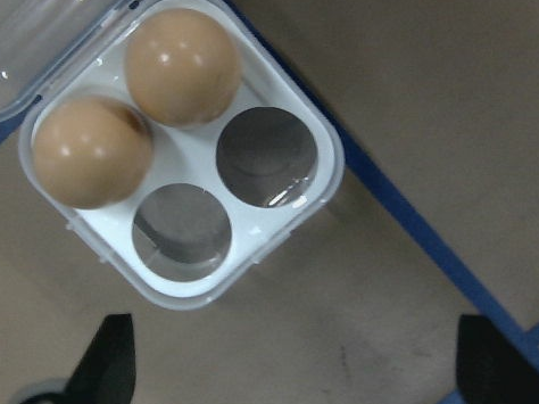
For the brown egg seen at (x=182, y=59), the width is 4.0 cm.
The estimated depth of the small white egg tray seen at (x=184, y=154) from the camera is 21.0 cm.
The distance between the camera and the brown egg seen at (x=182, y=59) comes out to 17.2 cm.
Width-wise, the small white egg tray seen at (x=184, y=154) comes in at 10.3 cm.
